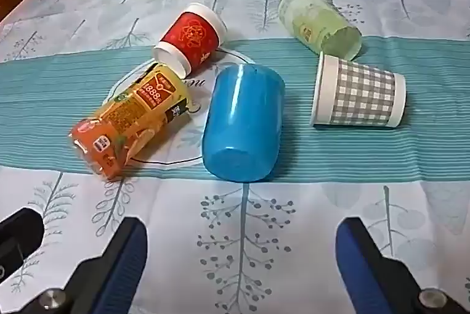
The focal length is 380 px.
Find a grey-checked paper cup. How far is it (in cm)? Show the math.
Pixel: (358, 92)
Endpoints: (355, 127), (364, 64)
Apparent size = √((364 - 355)² + (127 - 64)²) = 64 px
Physical size ≈ 5.9 cm
Distance = focal length × physical size / apparent size = 380 × 5.9 / 64 = 35.0 cm
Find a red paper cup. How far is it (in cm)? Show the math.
Pixel: (192, 37)
Endpoints: (171, 25), (211, 56)
Apparent size = √((211 - 171)² + (56 - 25)²) = 51 px
Physical size ≈ 6.1 cm
Distance = focal length × physical size / apparent size = 380 × 6.1 / 51 = 45.5 cm
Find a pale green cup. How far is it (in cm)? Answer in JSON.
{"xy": [320, 21], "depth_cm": 41.4}
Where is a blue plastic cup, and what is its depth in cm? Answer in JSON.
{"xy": [243, 122], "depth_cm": 32.1}
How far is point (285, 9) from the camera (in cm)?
45.2
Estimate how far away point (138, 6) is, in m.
0.62
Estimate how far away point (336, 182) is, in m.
0.33
